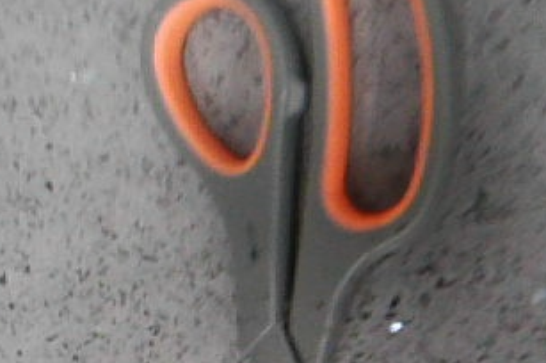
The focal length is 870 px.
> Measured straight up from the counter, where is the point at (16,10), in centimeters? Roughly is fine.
approx. 0 cm
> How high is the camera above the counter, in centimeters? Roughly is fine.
approx. 20 cm
